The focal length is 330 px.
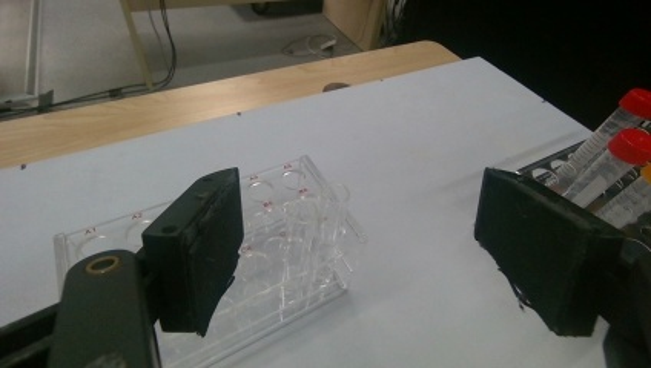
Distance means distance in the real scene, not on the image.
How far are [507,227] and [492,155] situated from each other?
320 mm

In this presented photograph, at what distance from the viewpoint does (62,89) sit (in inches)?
57.01

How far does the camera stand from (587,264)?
0.217ft

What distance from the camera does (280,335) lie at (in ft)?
0.742

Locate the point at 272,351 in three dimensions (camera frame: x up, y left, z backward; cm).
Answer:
(-11.0, 3.5, -21.8)

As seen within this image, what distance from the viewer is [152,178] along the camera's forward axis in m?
0.301

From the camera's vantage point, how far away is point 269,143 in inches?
13.70

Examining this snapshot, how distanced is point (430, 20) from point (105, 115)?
1221 mm

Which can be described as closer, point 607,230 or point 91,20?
point 607,230

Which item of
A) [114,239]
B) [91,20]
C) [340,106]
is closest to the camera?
[114,239]

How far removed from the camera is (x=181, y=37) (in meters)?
1.844

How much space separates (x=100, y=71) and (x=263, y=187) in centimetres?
177.9

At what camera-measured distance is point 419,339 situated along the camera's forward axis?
9.21 inches

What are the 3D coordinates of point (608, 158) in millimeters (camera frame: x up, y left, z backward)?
(16, -174, -203)

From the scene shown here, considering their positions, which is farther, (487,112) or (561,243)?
(487,112)

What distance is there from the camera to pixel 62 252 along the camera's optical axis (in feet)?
0.567

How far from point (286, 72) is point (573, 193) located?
0.375 m

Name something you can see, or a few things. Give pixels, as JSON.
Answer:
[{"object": "clear acrylic rack", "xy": [292, 230]}]
